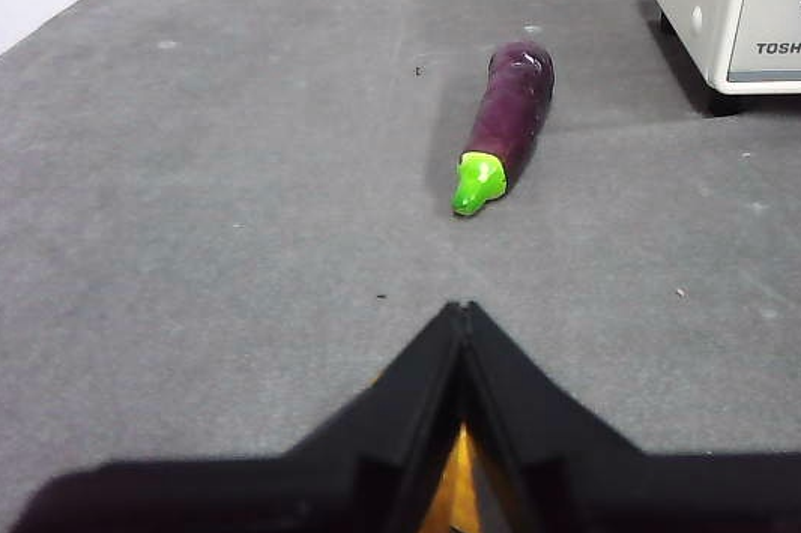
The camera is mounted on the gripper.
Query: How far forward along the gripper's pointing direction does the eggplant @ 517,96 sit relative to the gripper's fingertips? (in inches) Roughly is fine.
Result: 11
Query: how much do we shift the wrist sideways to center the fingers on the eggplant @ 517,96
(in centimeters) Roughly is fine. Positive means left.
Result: -3
